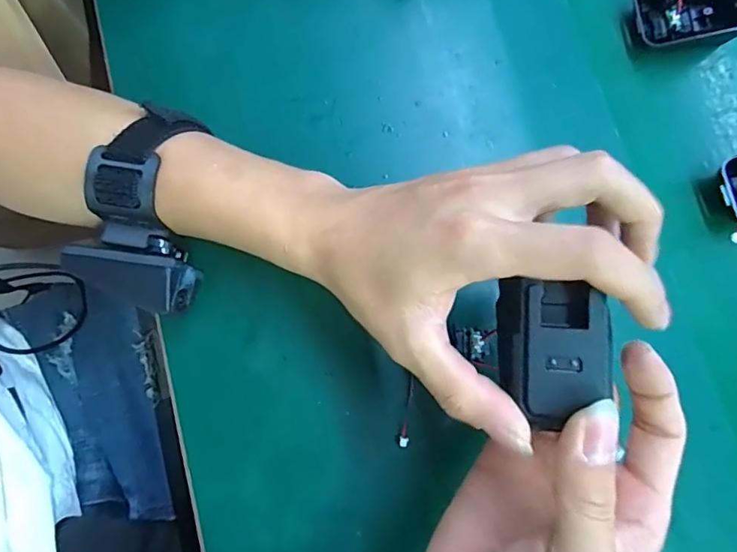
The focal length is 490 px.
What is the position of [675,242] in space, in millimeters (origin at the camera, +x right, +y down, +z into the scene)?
(198, -22, 321)

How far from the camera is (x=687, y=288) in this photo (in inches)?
12.72

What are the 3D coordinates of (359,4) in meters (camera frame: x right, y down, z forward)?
(-0.006, -0.176, 0.303)

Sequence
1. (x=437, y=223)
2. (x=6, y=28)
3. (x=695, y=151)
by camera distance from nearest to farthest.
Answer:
(x=437, y=223) < (x=6, y=28) < (x=695, y=151)

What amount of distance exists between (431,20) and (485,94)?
6.0cm

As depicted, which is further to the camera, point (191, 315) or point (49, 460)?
point (49, 460)

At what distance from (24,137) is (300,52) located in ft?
0.539

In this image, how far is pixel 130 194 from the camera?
0.229 m

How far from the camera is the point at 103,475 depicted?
1.186ft

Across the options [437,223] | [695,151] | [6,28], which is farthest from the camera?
[695,151]

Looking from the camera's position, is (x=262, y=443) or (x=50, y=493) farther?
(x=50, y=493)

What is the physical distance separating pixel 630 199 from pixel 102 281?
0.254 m

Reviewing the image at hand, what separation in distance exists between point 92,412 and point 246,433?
0.541 ft

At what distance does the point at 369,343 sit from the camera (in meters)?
0.282

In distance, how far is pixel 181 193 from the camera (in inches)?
8.98

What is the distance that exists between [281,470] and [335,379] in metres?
0.057

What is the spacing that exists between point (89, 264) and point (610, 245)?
246 mm

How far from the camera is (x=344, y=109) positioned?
30.0 cm

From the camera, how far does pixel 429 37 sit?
0.304 m

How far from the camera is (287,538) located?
0.275 metres

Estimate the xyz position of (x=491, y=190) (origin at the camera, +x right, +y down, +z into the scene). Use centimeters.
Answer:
(4.8, -3.4, 19.1)

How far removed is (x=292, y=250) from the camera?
22.1 centimetres
